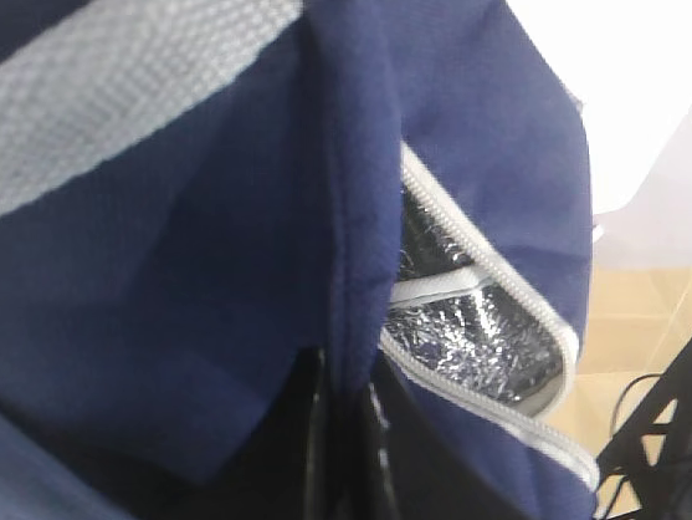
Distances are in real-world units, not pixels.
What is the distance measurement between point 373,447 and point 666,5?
21.03 inches

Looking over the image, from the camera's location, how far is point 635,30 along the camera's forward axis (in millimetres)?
471

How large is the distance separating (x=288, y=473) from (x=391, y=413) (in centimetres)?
2.1

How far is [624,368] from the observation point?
1632 millimetres

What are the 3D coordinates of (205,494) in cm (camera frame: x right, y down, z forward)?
(-1.6, 2.7, 7.2)

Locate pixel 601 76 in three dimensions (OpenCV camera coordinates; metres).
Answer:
(0.185, -0.133, 0.445)

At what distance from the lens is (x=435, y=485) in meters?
0.07

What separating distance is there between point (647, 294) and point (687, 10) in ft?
4.38

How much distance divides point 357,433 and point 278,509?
0.03 m

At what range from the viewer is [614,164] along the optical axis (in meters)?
0.45

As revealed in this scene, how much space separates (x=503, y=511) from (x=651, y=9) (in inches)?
20.53

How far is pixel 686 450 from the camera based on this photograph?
1.708 ft

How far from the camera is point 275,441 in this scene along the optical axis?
0.09m

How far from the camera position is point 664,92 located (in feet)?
1.59

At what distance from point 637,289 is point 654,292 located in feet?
0.22

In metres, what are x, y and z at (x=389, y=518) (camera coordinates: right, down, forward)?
(0.005, 0.028, 0.067)

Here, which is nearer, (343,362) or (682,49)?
(343,362)

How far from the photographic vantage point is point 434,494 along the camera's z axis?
72mm

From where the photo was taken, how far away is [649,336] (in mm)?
1685
